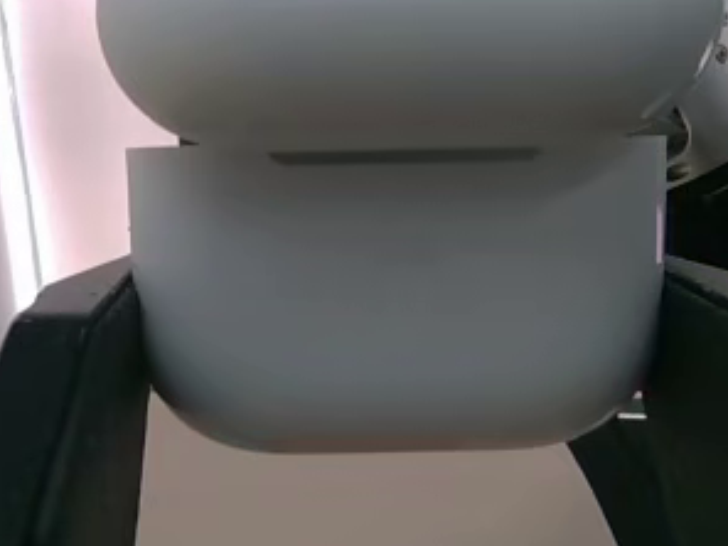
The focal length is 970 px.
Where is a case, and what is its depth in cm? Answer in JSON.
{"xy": [402, 311], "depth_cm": 8.8}
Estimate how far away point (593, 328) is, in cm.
8.6
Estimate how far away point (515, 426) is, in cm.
8.9
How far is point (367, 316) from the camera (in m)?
0.088
